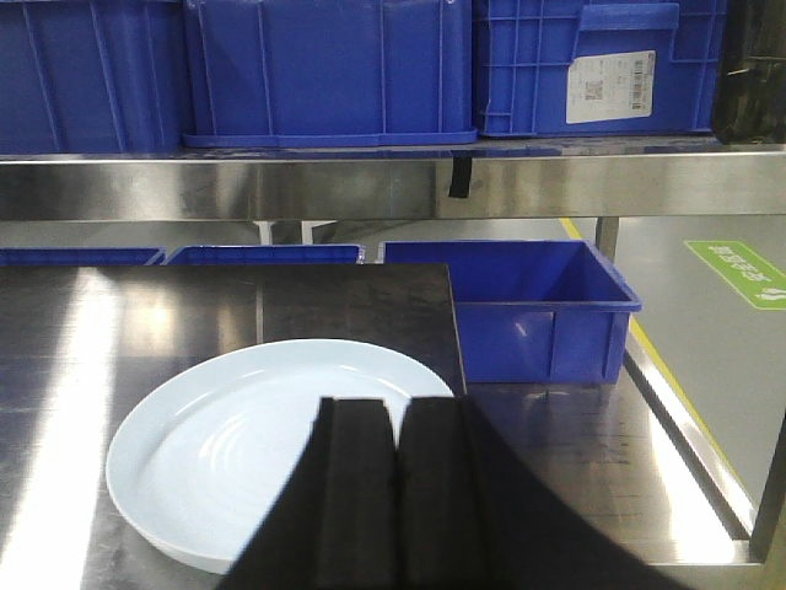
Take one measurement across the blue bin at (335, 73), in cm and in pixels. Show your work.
Actual size ≈ 33.0 cm
Edge pixels: (192, 73), (470, 73)
Apparent size = 470 − 192 = 278 px
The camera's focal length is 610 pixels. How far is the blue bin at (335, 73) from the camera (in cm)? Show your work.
Depth = focal length × actual size / apparent size = 610 × 33.0 / 278 = 72.4 cm
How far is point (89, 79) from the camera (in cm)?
62.6
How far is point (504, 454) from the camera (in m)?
0.097
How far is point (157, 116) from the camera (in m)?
0.666
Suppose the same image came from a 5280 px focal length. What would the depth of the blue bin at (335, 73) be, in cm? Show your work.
Depth = focal length × actual size / apparent size = 5280 × 33.0 / 278 = 626.8 cm
